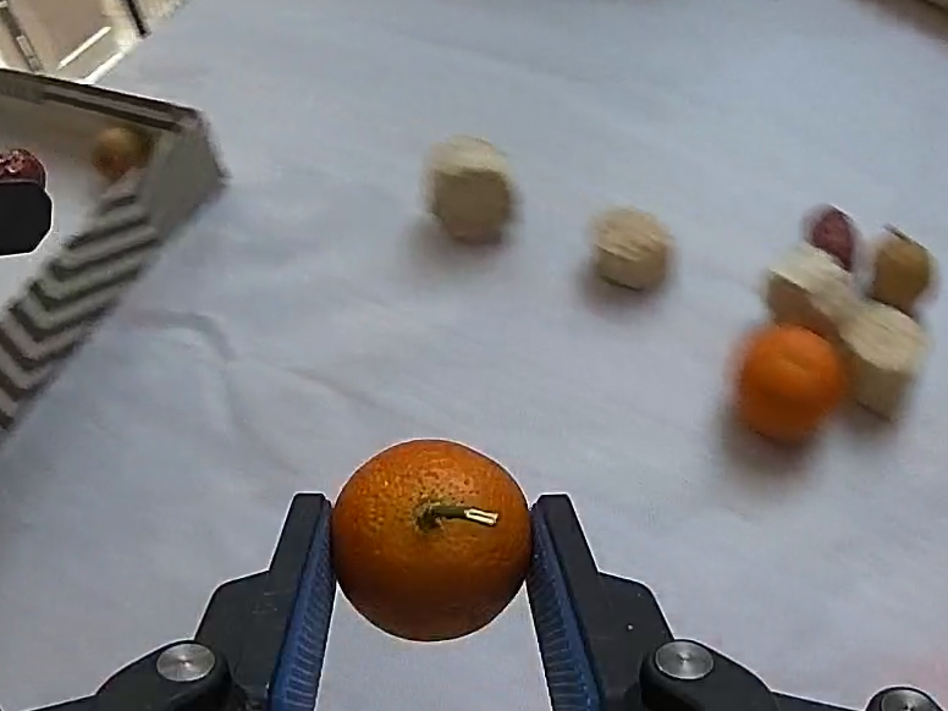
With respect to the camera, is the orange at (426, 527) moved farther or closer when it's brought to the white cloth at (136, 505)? farther
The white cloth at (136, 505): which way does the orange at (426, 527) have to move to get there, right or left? left
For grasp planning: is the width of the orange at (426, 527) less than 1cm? No
